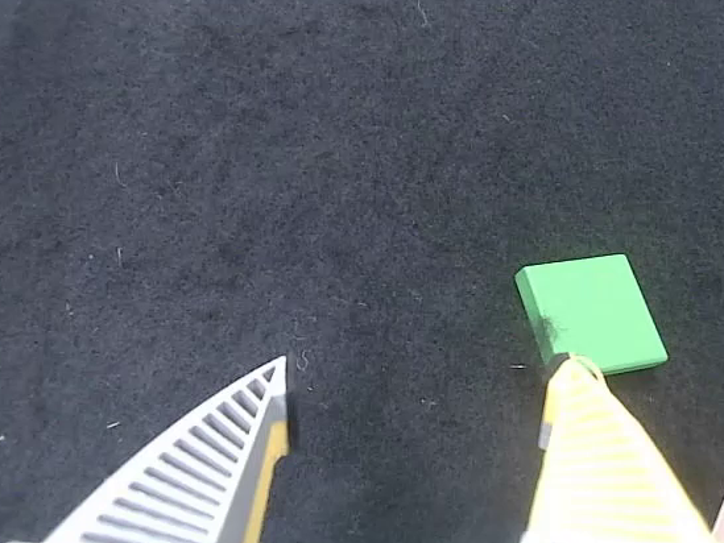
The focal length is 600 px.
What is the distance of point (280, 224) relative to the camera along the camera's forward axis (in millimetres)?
185

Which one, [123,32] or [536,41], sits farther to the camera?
[536,41]

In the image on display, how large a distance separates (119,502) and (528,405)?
0.399 ft

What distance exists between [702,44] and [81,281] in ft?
0.802

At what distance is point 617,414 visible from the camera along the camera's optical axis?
0.368ft

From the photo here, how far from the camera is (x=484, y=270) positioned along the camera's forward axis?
190 millimetres

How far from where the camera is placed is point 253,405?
11.1 cm

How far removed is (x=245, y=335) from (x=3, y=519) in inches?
2.92

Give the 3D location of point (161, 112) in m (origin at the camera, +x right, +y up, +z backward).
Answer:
(-0.066, 0.052, -0.195)

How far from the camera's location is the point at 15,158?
18.0 centimetres

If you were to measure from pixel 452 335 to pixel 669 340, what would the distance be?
6.7 cm

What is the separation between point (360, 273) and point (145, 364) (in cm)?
6.7

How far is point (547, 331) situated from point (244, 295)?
0.287 ft

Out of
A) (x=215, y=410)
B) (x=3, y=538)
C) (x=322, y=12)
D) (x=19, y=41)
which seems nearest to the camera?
(x=215, y=410)

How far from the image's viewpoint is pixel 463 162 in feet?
0.671

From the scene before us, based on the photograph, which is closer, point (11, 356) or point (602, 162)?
point (11, 356)

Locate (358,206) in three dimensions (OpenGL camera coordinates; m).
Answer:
(-0.001, 0.021, -0.192)

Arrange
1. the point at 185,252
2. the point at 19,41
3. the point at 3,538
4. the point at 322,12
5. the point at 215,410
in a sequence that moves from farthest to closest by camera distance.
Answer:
the point at 322,12, the point at 19,41, the point at 185,252, the point at 3,538, the point at 215,410

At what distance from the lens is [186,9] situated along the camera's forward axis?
0.699 ft

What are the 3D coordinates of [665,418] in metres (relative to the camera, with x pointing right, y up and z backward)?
(0.087, -0.042, -0.180)

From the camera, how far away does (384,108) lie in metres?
0.209

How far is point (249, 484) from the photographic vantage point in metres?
0.098
